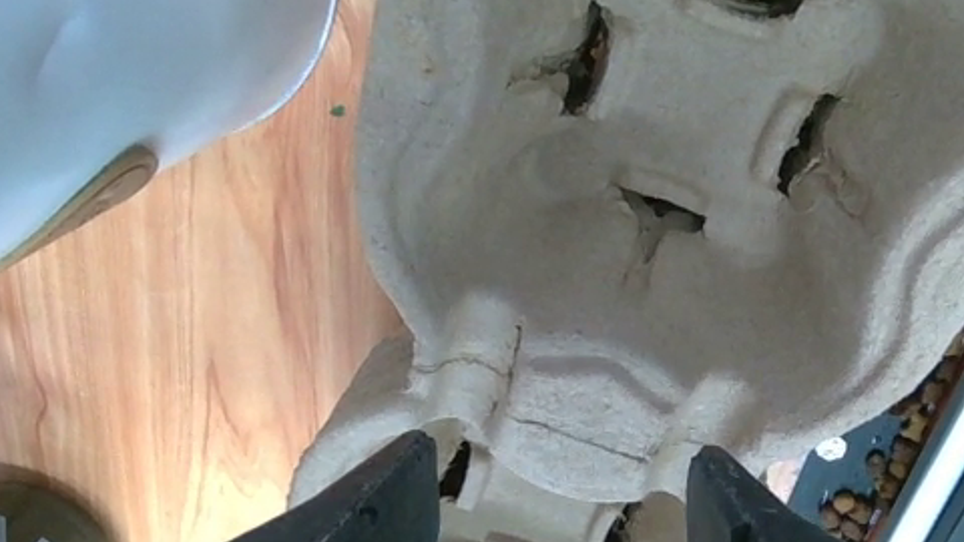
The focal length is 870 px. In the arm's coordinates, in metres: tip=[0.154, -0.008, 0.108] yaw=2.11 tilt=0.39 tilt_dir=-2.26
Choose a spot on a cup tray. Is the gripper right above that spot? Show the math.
Cup tray: pixel (715, 133)
Where the gripper would land: (572, 411)
Gap right in the picture ≈ 0.022 m
Gap up in the picture ≈ 0.041 m
Picture right, in the arm's axes = (cos(yaw), sin(yaw)) = (cos(2.11), sin(2.11)) = (-0.513, 0.858)
Picture up, in the arm's axes = (-sin(yaw), cos(yaw)) = (-0.858, -0.513)
Move = gap right * picture right + gap up * picture up = 0.022 * (-0.513, 0.858) + 0.041 * (-0.858, -0.513) = (-0.046, -0.002) m
Target = tip + move = (0.154, -0.008) + (-0.046, -0.002) = (0.108, -0.010) m
Distance to move = sqrt((-0.046)^2 + (-0.002)^2) = 0.046 m
Lined up (within 0.02 m)? 0.046 >= 0.02, so no
